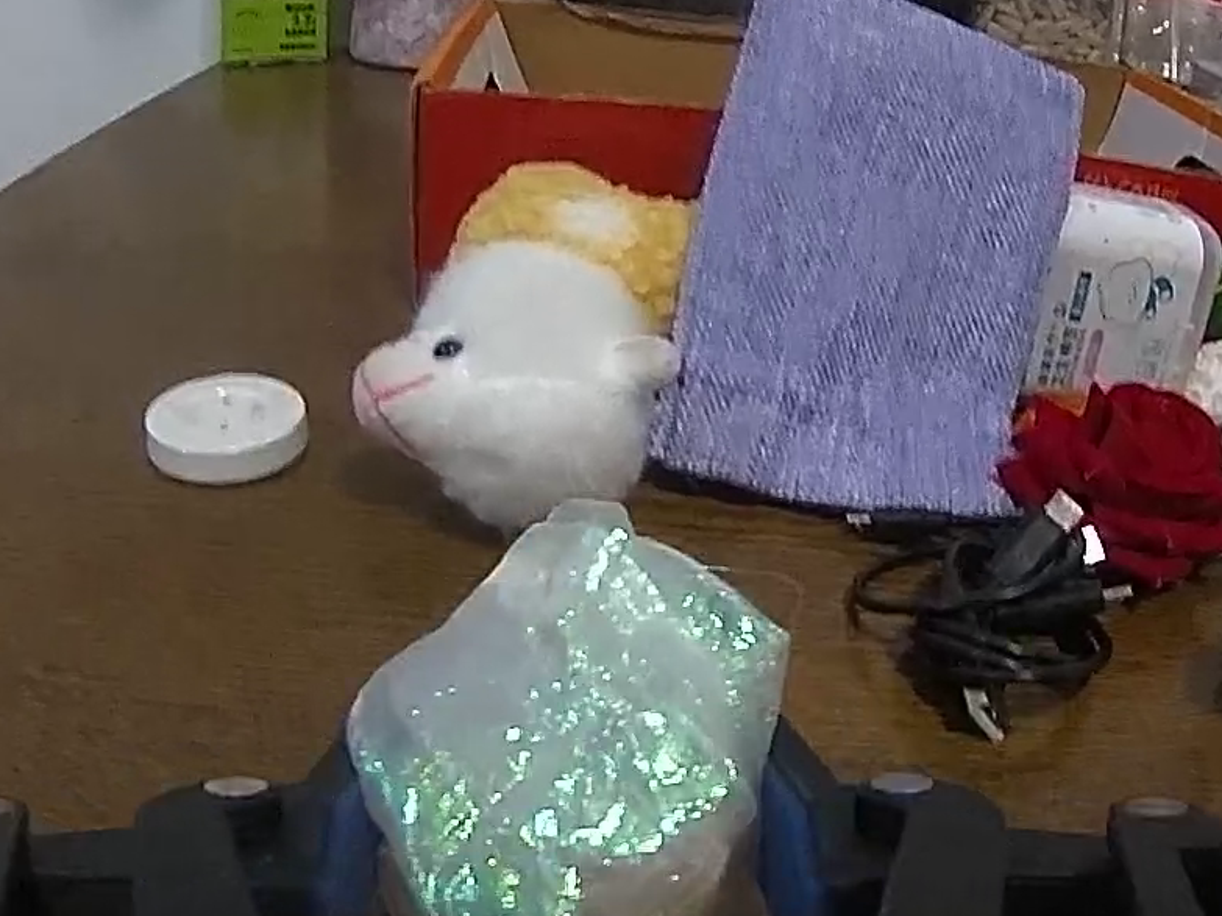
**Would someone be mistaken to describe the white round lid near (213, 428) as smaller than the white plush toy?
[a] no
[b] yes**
[a]

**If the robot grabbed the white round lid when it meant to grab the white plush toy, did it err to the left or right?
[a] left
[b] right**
[a]

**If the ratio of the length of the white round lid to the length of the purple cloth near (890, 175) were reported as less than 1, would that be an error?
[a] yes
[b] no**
[b]

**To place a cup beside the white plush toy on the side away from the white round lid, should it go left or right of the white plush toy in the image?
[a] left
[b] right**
[b]

